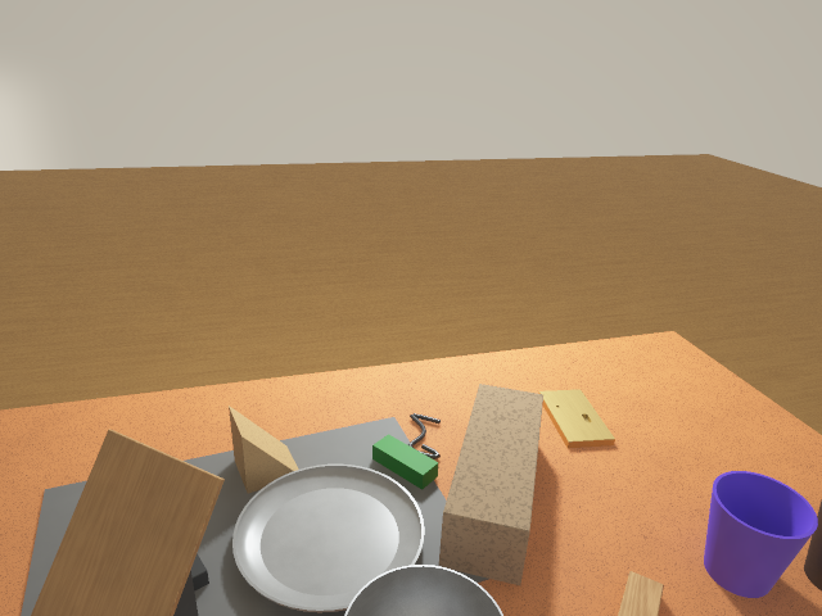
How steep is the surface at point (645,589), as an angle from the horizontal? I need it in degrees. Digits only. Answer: 0
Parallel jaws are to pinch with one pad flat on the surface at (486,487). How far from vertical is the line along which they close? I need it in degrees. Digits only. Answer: 0
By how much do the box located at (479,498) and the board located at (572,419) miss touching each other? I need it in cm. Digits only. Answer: 3.4
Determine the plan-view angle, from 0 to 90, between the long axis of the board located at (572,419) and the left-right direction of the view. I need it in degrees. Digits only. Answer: 82
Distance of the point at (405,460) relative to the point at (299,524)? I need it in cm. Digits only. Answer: 13.1
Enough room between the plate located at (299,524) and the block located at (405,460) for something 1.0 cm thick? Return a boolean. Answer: True
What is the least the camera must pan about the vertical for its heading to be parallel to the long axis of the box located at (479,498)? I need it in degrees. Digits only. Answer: 13
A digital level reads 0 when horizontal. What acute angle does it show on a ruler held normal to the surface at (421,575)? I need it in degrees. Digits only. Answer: 5
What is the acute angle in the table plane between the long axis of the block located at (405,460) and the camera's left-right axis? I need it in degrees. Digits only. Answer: 40
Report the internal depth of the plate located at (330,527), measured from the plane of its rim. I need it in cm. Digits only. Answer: 1.2
